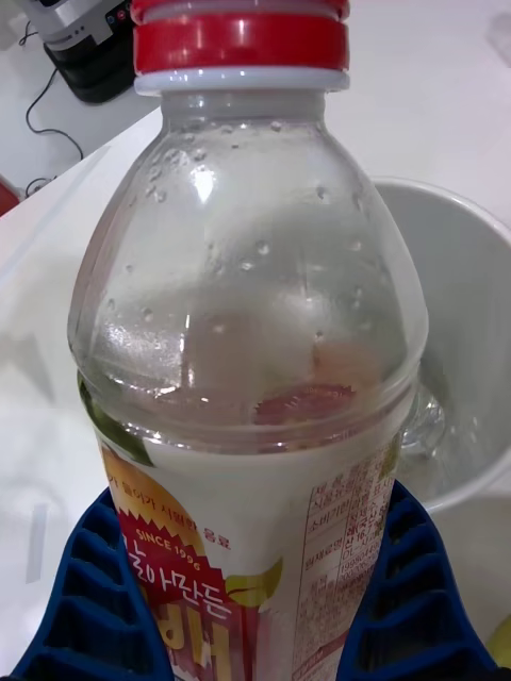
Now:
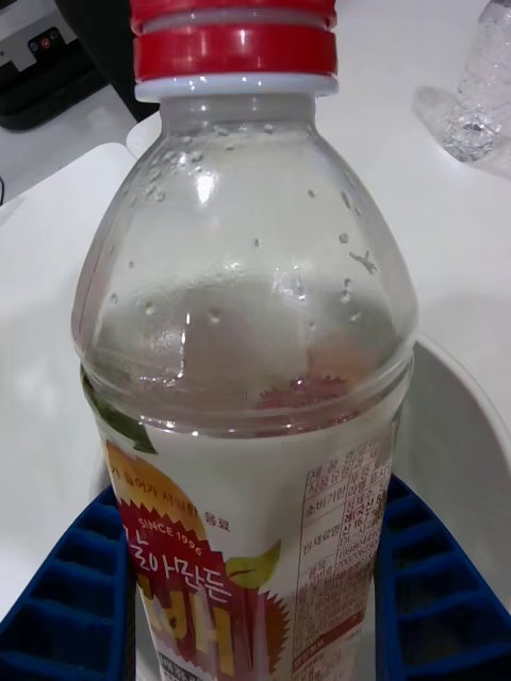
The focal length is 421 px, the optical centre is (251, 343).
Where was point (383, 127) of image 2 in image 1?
[456, 56]
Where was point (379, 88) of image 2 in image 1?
[454, 16]
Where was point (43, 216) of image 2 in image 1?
[126, 160]
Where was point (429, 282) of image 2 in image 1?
[494, 206]
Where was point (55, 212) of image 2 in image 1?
[138, 156]
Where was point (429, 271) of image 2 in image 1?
[495, 196]
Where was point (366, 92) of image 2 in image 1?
[440, 21]
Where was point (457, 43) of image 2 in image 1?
out of view
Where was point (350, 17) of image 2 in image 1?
out of view
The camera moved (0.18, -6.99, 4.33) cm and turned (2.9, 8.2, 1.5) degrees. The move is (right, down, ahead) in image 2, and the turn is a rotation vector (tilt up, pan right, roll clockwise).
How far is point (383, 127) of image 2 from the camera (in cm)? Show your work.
Match in image 1: (456, 56)
Lens distortion: too large to triangulate
Depth ≈ 59.0 cm
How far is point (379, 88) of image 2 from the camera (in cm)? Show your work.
Match in image 1: (454, 16)
Lens distortion: too large to triangulate
Depth ≈ 62.3 cm
